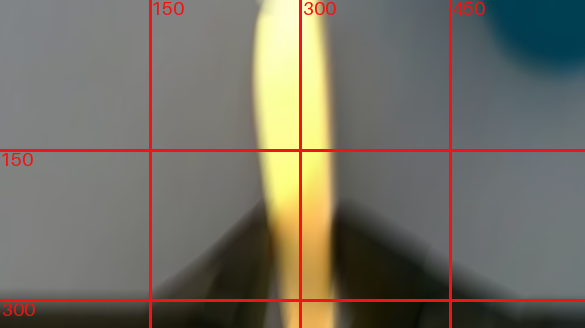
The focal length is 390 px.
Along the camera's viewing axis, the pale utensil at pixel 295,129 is 9.9 centimetres out.
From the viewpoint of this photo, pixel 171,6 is 13.9 centimetres away.
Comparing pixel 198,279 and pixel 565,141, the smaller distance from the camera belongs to pixel 198,279.
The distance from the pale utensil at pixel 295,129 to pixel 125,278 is 8.1 centimetres.
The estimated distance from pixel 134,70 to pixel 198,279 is 9.9 centimetres.
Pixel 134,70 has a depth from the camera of 13.7 centimetres.
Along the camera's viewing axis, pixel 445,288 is 6.6 centimetres out.
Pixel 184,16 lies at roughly 13.9 centimetres from the camera.
